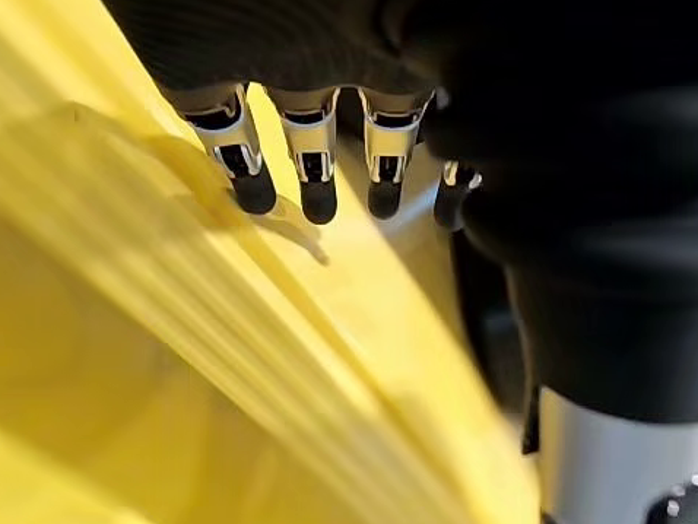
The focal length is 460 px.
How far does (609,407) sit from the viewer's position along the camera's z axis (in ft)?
0.199

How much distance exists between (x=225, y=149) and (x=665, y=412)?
0.396 ft

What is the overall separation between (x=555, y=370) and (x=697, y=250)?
2.3 centimetres

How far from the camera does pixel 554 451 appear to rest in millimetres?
70

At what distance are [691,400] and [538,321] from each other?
0.020 meters

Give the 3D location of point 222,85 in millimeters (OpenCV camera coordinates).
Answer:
(-26, -36, 101)

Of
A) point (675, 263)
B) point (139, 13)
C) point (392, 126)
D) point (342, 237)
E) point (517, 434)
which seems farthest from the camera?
point (517, 434)

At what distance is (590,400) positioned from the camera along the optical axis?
62 mm

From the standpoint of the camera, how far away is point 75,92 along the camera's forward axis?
143mm

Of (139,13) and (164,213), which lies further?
(164,213)

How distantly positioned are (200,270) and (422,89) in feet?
0.318

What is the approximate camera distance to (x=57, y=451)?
6.44 inches

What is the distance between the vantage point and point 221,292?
0.160 meters

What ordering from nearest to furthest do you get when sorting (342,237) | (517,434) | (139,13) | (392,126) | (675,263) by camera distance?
(675,263) < (139,13) < (392,126) < (342,237) < (517,434)

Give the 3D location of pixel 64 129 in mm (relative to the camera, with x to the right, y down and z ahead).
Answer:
(-84, -39, 141)

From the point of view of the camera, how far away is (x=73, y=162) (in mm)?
144

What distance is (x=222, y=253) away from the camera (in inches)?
6.05

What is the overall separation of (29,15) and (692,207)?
170 millimetres

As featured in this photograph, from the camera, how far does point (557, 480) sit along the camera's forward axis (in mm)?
71

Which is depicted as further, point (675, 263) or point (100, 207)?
point (100, 207)

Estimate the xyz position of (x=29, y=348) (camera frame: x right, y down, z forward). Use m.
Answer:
(-0.117, 0.032, 0.164)

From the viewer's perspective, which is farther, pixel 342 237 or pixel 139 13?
pixel 342 237
